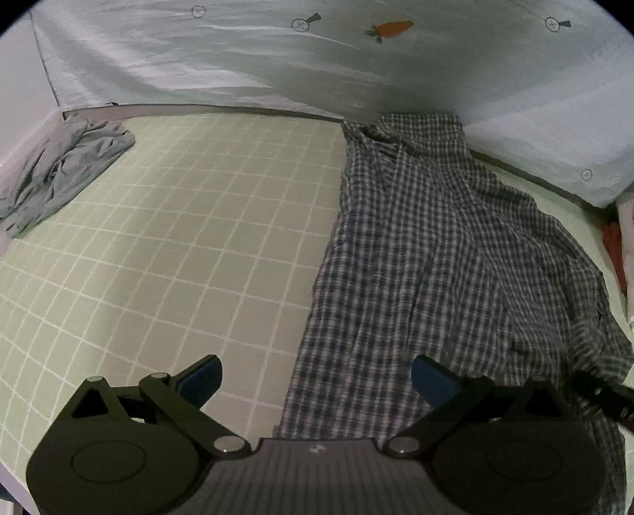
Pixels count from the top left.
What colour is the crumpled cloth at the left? Grey
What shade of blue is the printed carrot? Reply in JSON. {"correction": "The printed carrot is orange, not blue."}
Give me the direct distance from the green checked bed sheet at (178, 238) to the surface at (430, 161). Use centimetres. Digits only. 37.7
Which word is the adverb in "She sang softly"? Softly
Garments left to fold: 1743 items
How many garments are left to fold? There are 1743 items left to fold.
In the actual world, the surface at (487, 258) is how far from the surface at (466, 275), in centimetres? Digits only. 5.7
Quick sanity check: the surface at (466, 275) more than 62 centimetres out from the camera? No
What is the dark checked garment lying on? A sheet with a grid pattern
